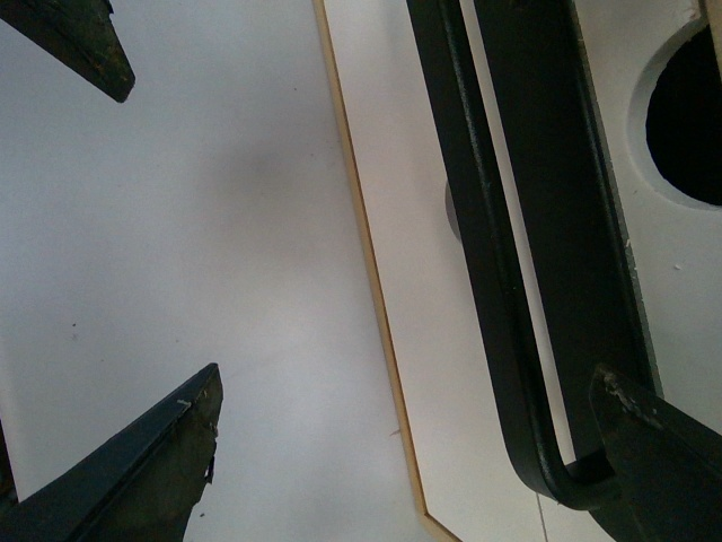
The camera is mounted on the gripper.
camera to the spot at <190, 59> distance pls
In millimetres, please. Digits only.
247
Given 300 mm, is the spot at <26, 366> nearer the camera than that? Write 1 for yes and 0 for no.
1
For the spot at <214, 169> and the spot at <584, 492>, whose distance to the camera is larger?
spot at <214, 169>
